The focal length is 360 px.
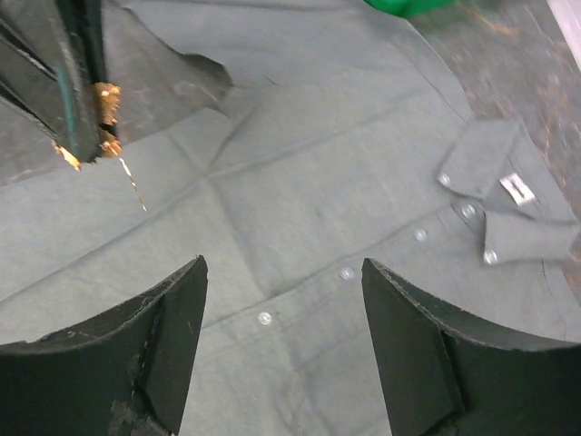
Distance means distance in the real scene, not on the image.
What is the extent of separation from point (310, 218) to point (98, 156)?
0.693ft

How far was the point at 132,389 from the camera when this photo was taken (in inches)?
3.06

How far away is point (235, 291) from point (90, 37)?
0.226 m

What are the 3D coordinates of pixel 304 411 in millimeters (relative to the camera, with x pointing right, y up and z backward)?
(14, -172, -314)

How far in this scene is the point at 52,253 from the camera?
0.312 m

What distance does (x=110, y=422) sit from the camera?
6.9 centimetres

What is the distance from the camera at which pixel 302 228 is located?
0.345 m

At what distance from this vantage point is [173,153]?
1.118ft

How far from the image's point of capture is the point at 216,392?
12.21 inches

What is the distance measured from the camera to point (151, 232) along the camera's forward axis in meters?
0.326

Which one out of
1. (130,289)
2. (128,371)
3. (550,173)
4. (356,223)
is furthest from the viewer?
(550,173)

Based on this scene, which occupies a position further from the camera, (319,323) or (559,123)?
(559,123)

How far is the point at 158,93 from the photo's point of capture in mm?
351

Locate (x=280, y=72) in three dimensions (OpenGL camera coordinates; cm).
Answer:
(-0.8, 15.2, -36.6)

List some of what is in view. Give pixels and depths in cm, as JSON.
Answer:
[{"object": "brooch", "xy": [107, 100], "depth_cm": 16.6}, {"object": "thin pin", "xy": [133, 183], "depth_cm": 33.1}, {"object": "collar", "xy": [504, 195], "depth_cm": 37.1}]

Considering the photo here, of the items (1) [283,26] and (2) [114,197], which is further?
(1) [283,26]

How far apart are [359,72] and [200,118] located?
17.6 centimetres
